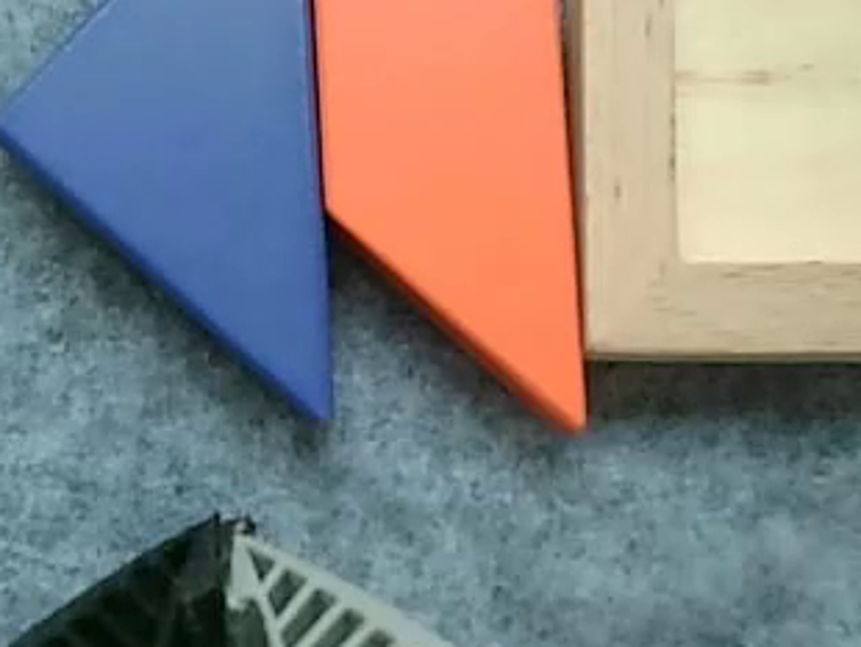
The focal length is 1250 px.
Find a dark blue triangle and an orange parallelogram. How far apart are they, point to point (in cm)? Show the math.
Dark blue triangle: at (201, 154), depth ≈ 12.7 cm
Orange parallelogram: at (442, 126), depth ≈ 12.7 cm
Offset in the image plane ≈ 2.5 cm
Depth offset = 12.7 - 12.7 = 0.0 cm
Distance = sqrt(offset in the image plane^2 + depth offset^2) = sqrt(2.5^2 + 0.0^2) = 2.5 cm
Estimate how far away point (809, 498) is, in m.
0.13
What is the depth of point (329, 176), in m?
0.13
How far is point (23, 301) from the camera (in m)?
0.14
